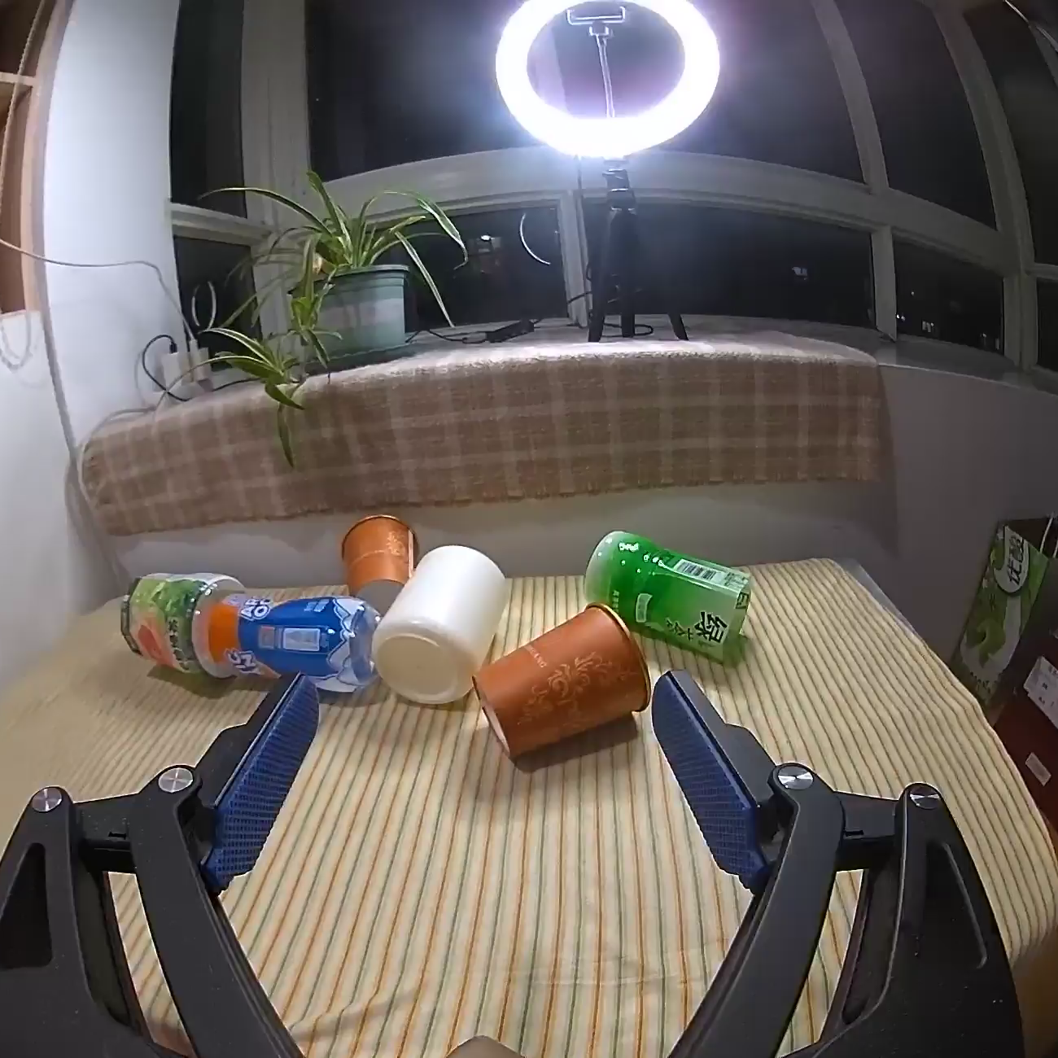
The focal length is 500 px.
In standard image pixel coordinates, would the check x(the white cup @ 434,637) < x(the green bottle @ 691,604) pass?
yes
If you nudge a selection box from the white cup @ 434,637 to the green bottle @ 691,604 on this image using arrow keys, do you press right or left?
right
